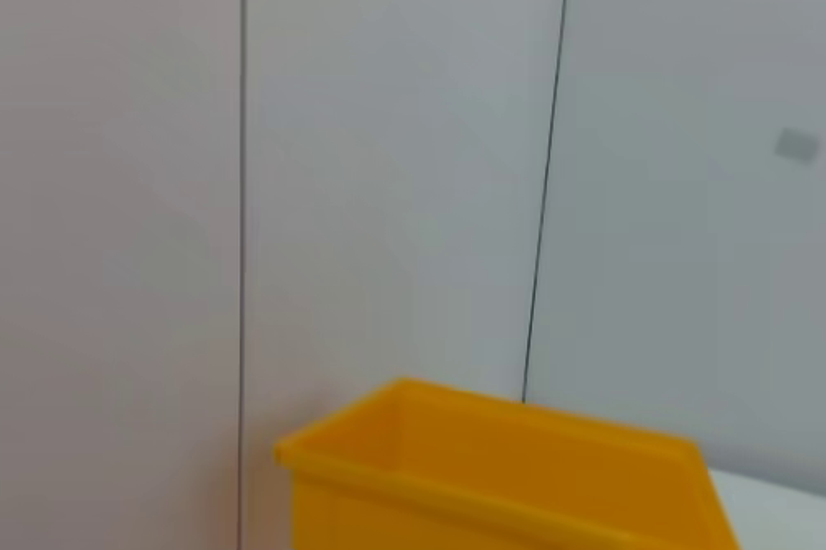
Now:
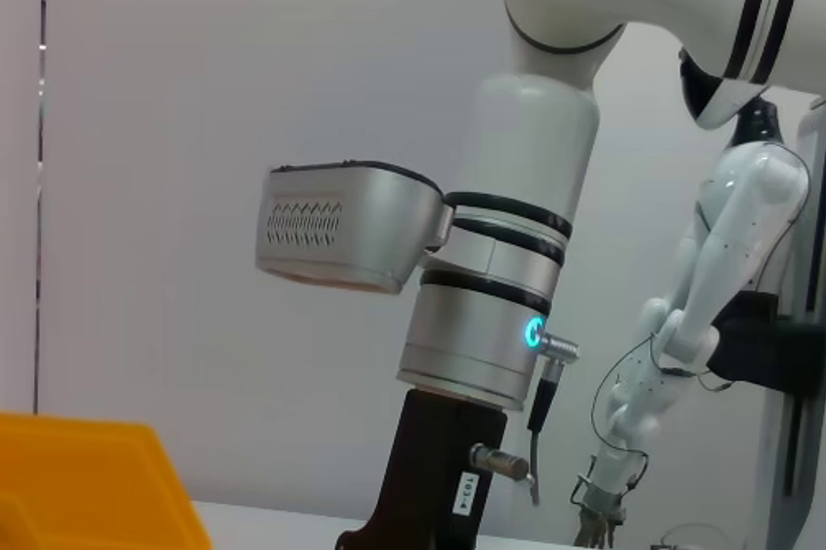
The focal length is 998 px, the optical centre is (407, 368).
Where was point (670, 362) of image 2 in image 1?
out of view
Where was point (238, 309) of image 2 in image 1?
[733, 277]
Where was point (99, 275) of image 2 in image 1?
[596, 236]
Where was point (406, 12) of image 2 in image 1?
out of view
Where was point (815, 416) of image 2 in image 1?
out of view
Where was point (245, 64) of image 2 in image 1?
[769, 28]
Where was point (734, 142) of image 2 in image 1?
out of view
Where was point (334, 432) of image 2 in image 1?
[824, 408]
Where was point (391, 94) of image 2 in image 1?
out of view
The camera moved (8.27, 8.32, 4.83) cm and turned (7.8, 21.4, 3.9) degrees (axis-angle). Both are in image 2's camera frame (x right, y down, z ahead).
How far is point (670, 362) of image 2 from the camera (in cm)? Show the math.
In image 1: out of view, so can't triangulate
Estimated depth ≈ 186.7 cm
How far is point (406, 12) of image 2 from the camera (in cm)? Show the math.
In image 1: out of view, so can't triangulate
Estimated depth ≈ 77.0 cm
